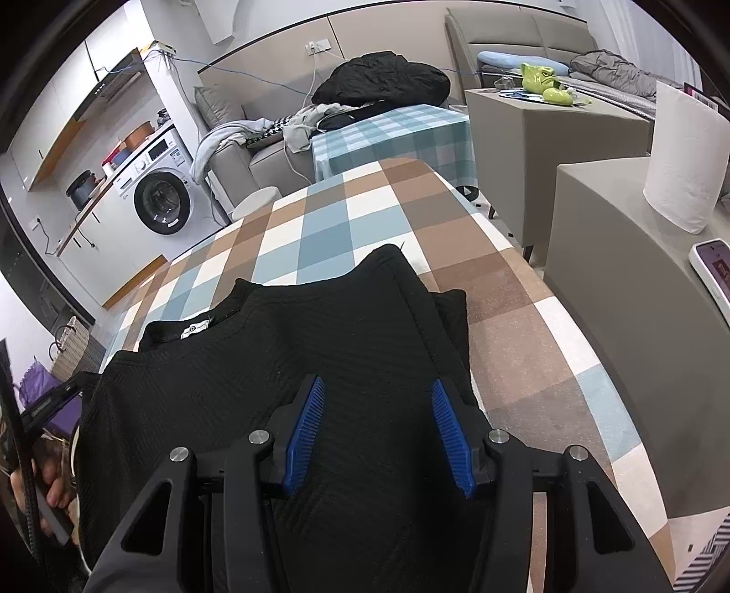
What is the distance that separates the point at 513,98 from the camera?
48.3 cm

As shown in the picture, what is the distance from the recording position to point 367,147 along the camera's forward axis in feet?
2.794

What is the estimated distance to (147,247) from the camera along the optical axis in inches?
65.54

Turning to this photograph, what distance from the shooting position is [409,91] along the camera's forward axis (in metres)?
1.153

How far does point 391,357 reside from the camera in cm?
17.4

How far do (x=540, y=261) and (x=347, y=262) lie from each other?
0.699 metres

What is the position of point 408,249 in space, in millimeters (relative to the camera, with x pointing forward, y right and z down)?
(274, 31, -66)

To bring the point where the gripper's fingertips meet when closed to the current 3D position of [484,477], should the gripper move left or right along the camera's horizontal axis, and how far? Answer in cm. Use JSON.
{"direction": "right", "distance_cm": 2.7}

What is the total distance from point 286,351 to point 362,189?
29.4 cm

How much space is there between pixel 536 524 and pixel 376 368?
0.140 meters

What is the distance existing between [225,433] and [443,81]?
1.735 m

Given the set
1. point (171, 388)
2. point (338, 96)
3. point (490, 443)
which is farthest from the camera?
point (338, 96)

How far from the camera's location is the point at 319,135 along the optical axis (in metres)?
1.189

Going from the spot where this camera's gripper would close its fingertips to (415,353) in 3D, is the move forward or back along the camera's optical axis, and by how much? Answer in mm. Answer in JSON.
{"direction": "forward", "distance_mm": 40}

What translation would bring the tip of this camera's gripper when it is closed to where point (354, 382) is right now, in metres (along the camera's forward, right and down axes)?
(0.042, -0.015, 0.005)

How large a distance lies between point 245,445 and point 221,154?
1.682m

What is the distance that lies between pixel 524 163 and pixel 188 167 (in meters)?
1.840

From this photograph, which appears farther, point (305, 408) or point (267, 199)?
point (267, 199)

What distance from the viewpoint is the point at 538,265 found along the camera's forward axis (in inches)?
29.45

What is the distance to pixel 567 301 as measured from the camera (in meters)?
0.289

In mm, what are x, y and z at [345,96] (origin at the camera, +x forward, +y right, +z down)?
(1203, -174, -1223)

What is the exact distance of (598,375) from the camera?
14.0cm

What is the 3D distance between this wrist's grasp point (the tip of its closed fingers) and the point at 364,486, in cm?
6.0

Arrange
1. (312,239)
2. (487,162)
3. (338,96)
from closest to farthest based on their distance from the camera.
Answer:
1. (312,239)
2. (487,162)
3. (338,96)

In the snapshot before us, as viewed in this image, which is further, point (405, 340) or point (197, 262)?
point (197, 262)

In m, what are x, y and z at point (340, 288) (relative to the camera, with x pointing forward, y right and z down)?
(0.231, -0.030, -0.023)

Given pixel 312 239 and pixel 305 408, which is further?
pixel 312 239
